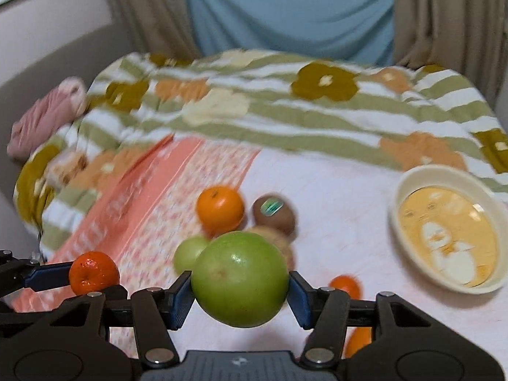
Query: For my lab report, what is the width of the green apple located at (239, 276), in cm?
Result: 4.5cm
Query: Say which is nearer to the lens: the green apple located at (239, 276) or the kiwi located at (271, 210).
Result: the green apple
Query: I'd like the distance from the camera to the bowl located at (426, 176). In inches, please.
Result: 12.5in
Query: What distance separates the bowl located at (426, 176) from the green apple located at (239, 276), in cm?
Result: 34.6cm
